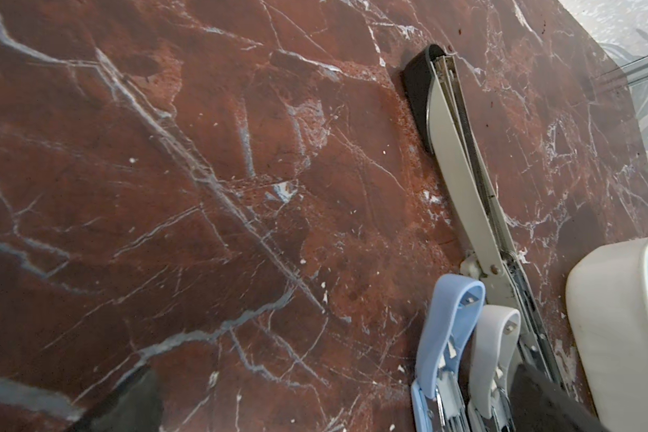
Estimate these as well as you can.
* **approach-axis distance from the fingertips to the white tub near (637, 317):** 13.1 cm
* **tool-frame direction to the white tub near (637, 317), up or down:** Down
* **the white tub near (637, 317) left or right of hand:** Right
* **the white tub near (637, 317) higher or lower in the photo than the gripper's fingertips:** Higher
